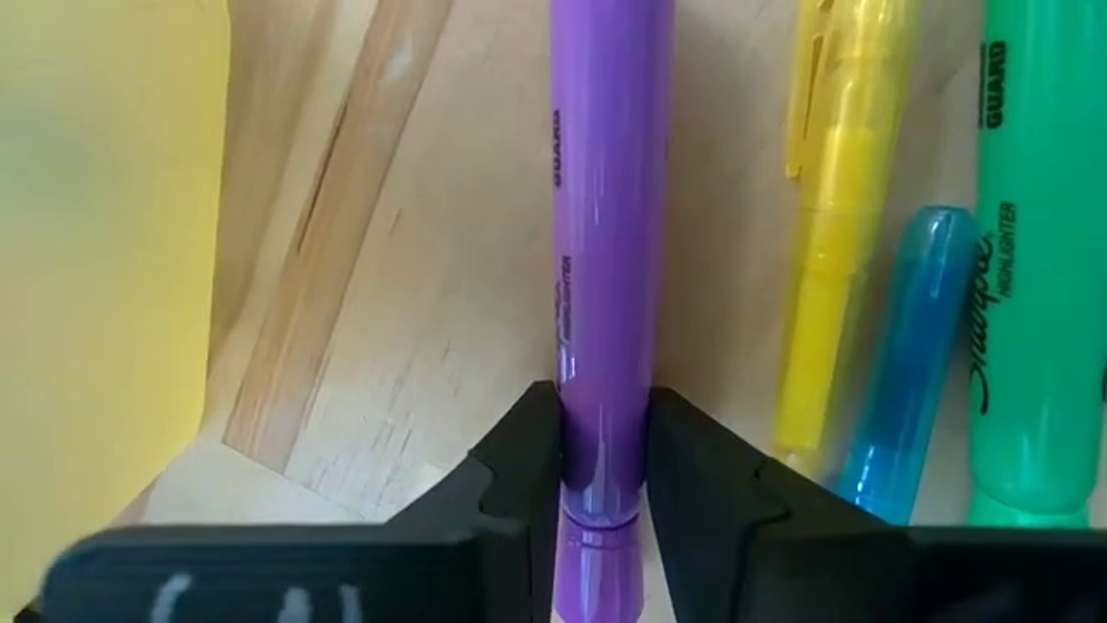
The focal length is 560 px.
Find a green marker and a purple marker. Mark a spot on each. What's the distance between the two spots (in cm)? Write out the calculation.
Green marker: pixel (1040, 293), depth: about 8.2 cm
Purple marker: pixel (609, 33), depth: about 7.3 cm
Difference in the image plane: about 7.3 cm
Depth difference = 8.2 - 7.3 = 0.9 cm
Straight-line distance = sqrt(difference in the image plane^2 + depth difference^2) = sqrt(7.3^2 + 0.9^2) = 7.4 cm
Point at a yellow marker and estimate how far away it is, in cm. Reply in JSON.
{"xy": [855, 33], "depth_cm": 8.2}
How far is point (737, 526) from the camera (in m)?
0.06
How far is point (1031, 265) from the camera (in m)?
0.08
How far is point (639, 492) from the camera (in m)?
0.10
